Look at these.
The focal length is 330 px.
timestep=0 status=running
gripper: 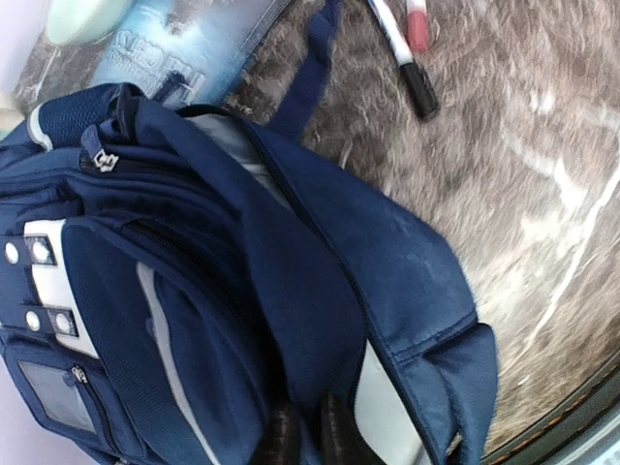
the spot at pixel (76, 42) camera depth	0.215 meters
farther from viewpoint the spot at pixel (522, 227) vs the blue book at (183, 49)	The blue book at (183, 49)
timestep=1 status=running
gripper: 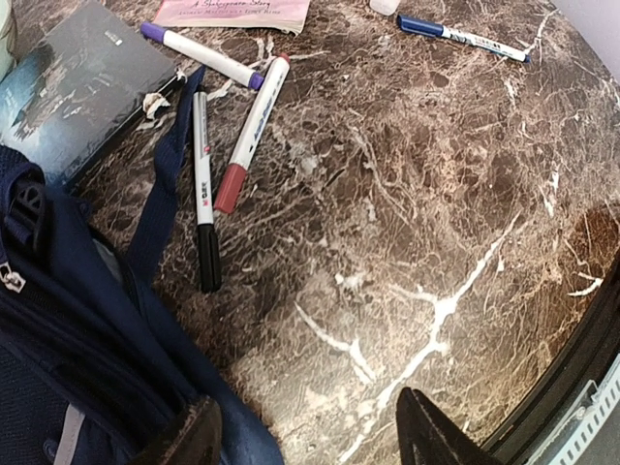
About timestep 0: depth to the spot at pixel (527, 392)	0.179 meters
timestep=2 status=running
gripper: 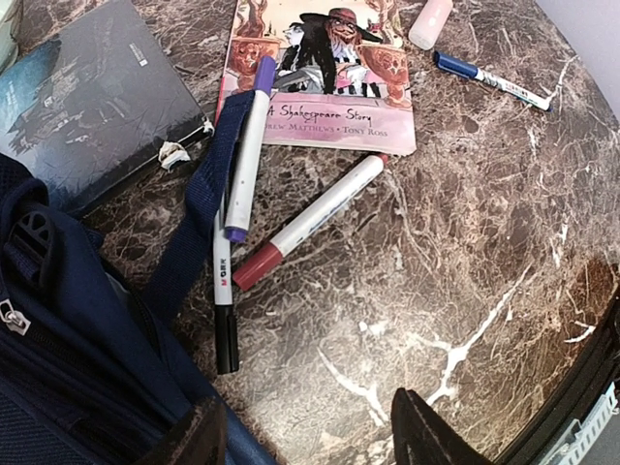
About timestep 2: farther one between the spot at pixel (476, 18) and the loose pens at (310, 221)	The spot at pixel (476, 18)
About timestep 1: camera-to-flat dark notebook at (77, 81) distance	0.190 meters
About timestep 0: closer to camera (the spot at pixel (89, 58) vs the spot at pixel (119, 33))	The spot at pixel (119, 33)
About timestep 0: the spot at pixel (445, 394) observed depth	0.119 meters
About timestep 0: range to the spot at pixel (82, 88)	0.281 meters
